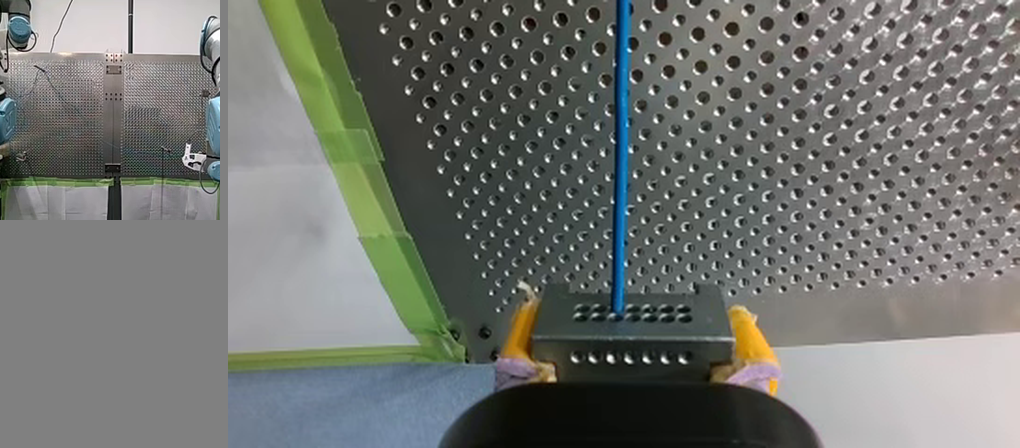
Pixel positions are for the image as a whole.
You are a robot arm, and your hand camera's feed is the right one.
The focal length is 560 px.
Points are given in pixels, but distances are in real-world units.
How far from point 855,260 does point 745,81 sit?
172 millimetres

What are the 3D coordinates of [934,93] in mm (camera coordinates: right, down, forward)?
(194, -91, 354)

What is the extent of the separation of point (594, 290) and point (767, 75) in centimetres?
21.9

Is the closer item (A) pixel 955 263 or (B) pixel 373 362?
(A) pixel 955 263

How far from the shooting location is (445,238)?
446mm

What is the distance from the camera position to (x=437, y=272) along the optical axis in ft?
1.54

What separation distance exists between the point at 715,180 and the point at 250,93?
328mm

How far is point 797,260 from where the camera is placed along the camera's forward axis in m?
0.44

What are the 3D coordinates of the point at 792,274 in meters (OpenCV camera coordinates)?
(0.133, 0.028, 0.450)

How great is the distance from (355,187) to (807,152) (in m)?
0.33

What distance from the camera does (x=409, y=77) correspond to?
1.206 feet

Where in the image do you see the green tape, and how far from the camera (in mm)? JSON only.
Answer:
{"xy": [387, 233], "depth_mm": 447}

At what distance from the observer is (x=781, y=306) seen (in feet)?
1.53

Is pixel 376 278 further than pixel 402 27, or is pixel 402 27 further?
pixel 376 278

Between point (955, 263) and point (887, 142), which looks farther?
point (955, 263)

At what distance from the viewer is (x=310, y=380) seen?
602 millimetres

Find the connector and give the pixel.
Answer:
(630, 323)

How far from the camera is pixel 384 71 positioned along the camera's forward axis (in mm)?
366

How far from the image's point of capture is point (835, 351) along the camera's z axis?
49.4 centimetres
